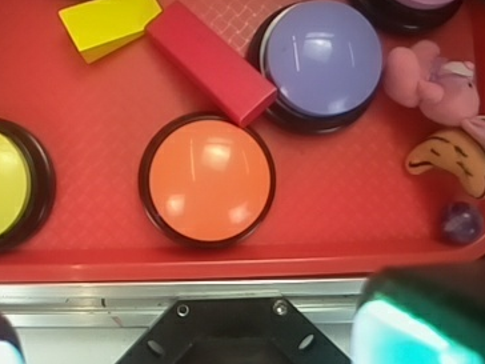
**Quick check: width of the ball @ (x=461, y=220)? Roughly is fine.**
25 millimeters

